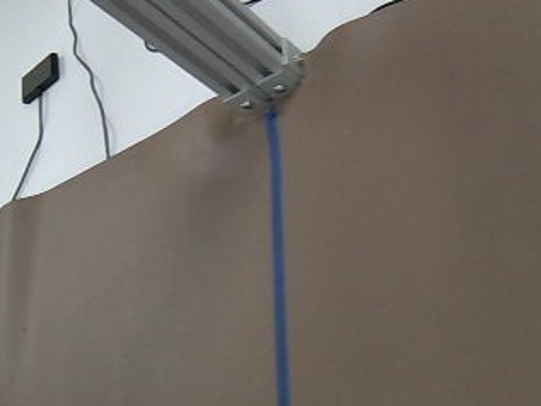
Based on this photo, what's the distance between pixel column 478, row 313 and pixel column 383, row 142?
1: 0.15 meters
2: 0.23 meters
1

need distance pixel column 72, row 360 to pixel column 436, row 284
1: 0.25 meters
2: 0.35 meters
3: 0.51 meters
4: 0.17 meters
2

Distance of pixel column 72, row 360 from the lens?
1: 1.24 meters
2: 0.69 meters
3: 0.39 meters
2

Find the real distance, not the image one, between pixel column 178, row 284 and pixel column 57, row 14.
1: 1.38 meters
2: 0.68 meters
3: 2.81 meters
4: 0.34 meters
2

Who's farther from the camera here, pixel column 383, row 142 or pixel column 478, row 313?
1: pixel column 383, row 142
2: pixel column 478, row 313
1

